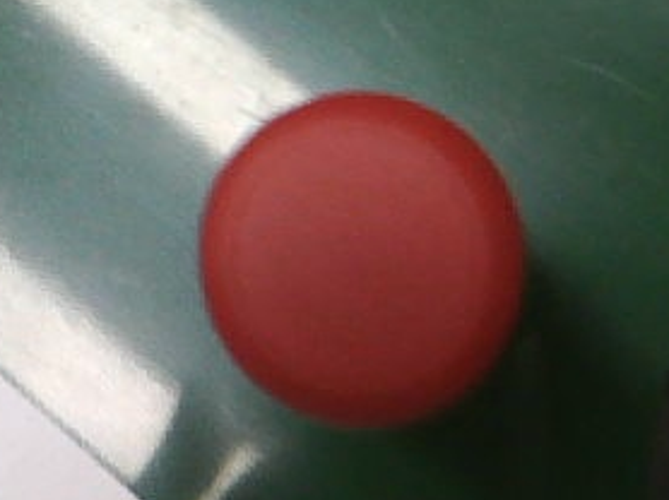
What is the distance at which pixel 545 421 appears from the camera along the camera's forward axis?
0.673ft

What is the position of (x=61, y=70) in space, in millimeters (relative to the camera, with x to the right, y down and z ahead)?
(-51, -33, 217)

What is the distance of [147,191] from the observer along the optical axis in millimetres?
214

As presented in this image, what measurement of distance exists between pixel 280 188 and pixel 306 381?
0.070 feet

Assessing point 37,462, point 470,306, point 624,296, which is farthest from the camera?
point 37,462

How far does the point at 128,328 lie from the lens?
0.701 feet

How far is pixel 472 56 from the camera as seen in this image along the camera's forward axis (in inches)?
8.22

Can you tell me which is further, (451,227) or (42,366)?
(42,366)

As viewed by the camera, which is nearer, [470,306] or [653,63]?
[470,306]

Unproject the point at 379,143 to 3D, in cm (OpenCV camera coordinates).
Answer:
(0.5, -1.2, 13.1)

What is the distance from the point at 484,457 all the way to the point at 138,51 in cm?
9.5

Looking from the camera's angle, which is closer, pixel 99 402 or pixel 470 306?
pixel 470 306

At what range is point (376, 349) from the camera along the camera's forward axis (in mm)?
130

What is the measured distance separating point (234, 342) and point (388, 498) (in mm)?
82

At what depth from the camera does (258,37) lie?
0.699 ft

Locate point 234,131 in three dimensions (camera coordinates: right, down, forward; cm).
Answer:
(-1.8, -2.2, 21.3)

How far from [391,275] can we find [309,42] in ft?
0.301

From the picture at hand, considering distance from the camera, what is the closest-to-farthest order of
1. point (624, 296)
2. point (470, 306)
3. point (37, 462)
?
point (470, 306) < point (624, 296) < point (37, 462)

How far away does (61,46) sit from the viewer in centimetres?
21.7

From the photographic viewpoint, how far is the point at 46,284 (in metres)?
0.216

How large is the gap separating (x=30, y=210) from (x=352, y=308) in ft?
0.343

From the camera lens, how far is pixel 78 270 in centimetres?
21.5

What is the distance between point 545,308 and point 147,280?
70 mm
